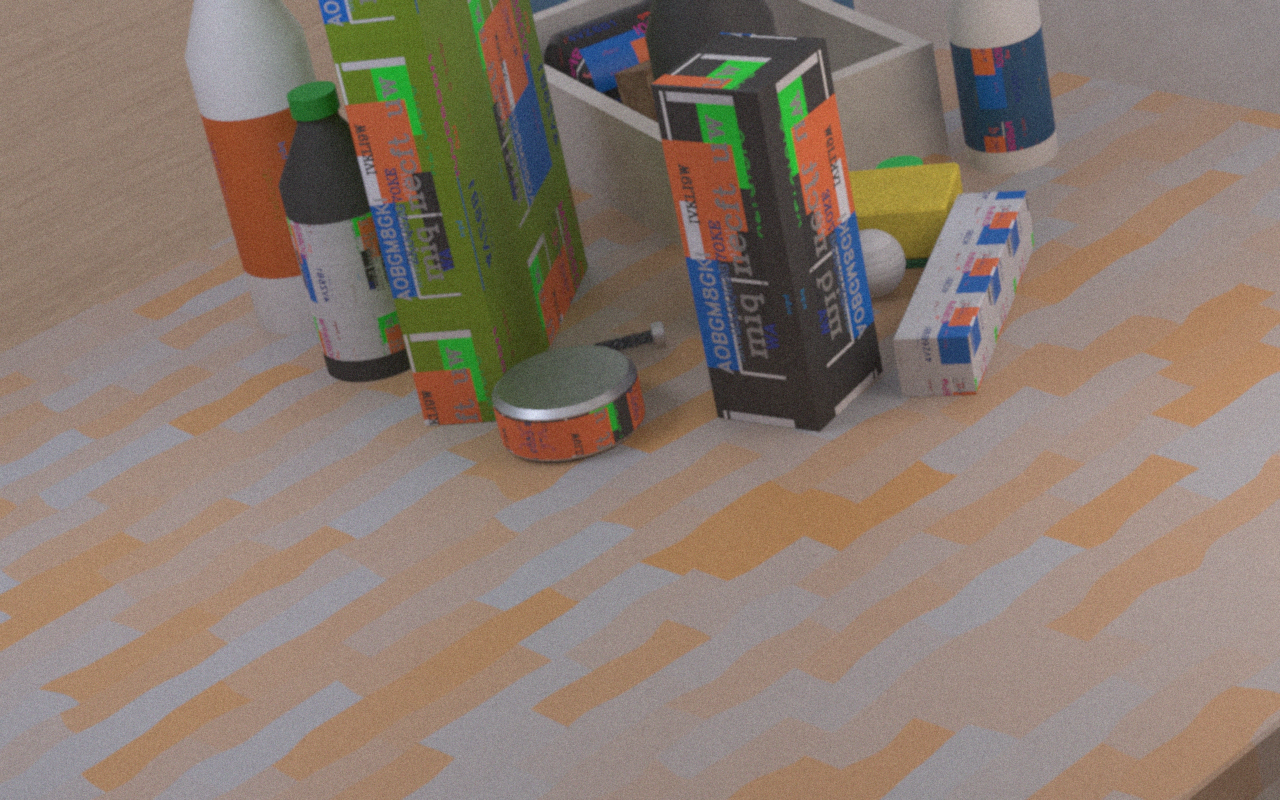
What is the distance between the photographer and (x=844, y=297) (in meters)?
1.71

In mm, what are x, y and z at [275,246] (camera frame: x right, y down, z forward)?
(-231, -97, 1927)

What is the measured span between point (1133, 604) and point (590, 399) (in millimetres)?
367

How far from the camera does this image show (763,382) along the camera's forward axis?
5.607ft

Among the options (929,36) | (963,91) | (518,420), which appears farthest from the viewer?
(929,36)

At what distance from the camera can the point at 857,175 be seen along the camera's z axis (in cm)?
190.7

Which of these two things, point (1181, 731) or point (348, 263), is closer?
point (1181, 731)

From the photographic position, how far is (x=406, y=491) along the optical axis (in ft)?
5.70

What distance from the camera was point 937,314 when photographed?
1.72 m

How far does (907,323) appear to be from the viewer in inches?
67.64

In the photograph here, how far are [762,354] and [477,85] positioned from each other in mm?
235

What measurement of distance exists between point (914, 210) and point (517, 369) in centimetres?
26.9

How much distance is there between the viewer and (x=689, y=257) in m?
1.69

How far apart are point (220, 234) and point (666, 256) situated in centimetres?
254.1

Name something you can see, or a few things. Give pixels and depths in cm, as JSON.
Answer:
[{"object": "bolt", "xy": [638, 339], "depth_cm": 183.2}]

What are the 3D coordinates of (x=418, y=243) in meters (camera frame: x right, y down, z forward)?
(-0.127, -0.090, 1.743)

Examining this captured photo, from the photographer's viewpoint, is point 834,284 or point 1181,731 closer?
point 1181,731

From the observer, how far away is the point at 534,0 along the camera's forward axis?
3725 mm
